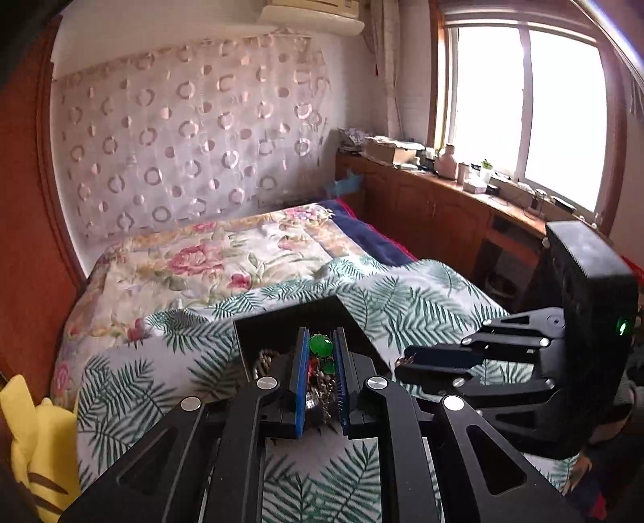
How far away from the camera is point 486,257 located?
4.176 feet

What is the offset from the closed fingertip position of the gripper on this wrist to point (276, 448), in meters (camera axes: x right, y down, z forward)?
(-0.043, 0.135, 0.064)

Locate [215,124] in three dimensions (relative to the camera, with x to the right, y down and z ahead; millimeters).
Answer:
(-800, -1128, 1503)

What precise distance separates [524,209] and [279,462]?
1.626m

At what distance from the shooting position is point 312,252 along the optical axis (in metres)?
1.042

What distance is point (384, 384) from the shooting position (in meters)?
0.077

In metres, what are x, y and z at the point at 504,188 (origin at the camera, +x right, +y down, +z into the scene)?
(1.178, -0.548, 1.204)

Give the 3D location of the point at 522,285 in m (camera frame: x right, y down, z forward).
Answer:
(1.347, 0.075, 1.254)

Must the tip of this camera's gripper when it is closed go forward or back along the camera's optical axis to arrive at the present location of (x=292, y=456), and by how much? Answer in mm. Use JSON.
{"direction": "forward", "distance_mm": 59}

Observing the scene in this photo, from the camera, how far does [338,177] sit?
7.163 feet

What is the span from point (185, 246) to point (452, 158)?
1.681m

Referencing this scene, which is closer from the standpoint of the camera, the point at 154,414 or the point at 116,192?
the point at 154,414

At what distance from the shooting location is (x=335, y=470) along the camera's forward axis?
178 millimetres

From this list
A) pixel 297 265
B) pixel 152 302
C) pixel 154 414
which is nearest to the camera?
pixel 154 414

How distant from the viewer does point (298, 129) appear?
1812 mm

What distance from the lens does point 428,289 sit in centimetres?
40.6

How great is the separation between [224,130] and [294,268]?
139.7 cm

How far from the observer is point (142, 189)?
1455 millimetres

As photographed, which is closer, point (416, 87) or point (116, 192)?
point (116, 192)

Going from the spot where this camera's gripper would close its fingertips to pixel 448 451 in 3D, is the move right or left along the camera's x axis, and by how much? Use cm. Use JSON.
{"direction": "right", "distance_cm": 3.7}

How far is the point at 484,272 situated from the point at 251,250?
1413mm

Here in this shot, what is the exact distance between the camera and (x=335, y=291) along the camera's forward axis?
0.394 metres

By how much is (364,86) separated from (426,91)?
0.645m

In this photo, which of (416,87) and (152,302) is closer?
(152,302)

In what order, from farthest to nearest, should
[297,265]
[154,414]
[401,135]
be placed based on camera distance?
[401,135] > [297,265] > [154,414]

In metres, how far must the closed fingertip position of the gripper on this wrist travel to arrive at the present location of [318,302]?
0.161

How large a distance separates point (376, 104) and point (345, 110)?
28.5 cm
